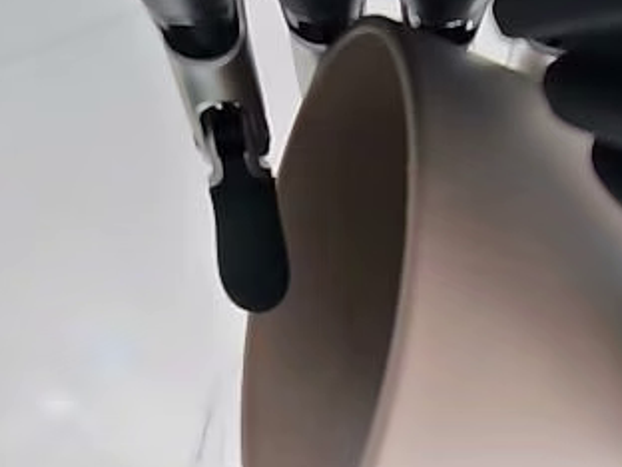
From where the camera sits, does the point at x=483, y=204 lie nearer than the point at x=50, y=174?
yes
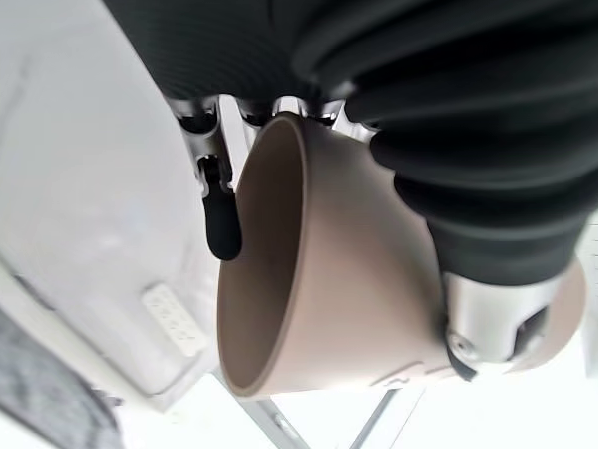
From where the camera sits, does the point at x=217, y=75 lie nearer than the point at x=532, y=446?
yes
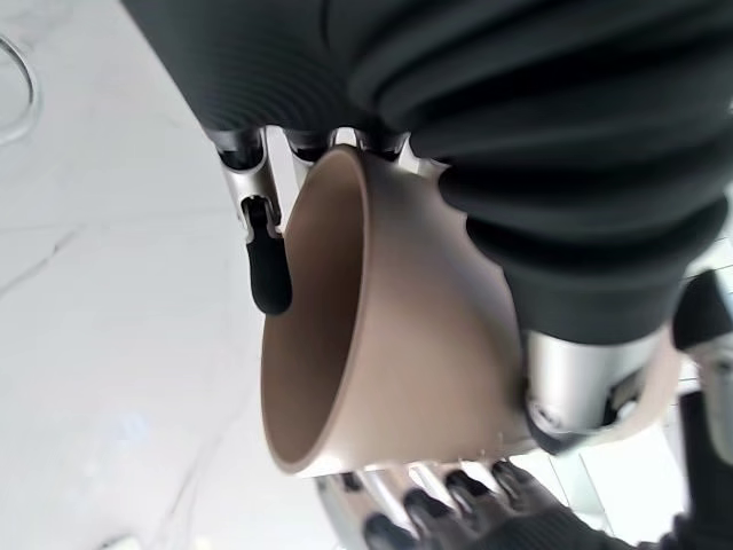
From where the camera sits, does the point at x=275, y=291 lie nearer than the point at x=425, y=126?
no
